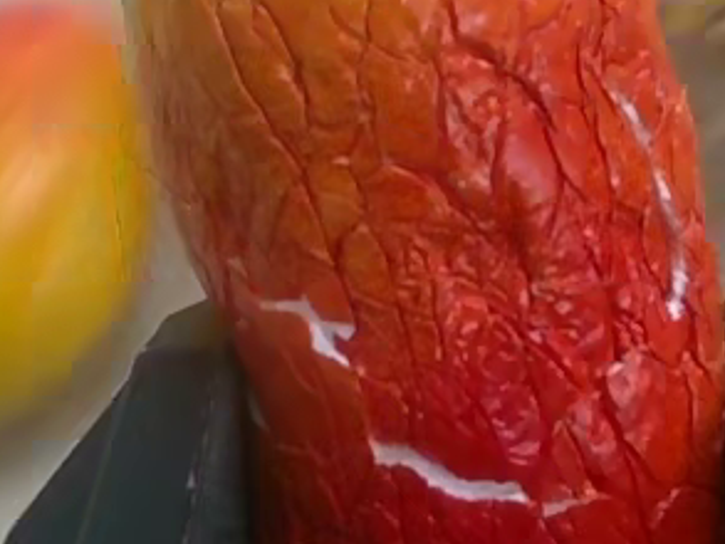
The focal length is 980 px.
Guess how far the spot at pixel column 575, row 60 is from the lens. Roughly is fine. It's roughly 7 centimetres from the lens.
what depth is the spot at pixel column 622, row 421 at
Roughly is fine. 7 centimetres.
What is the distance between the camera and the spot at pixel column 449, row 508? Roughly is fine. 7 centimetres, roughly.
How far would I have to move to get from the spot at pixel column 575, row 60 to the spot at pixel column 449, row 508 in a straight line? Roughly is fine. Roughly 3 centimetres in a straight line.
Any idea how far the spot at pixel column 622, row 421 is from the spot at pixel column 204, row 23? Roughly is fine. I'd say 4 centimetres.
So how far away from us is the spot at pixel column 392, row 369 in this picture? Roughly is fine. It's roughly 7 centimetres from the lens.
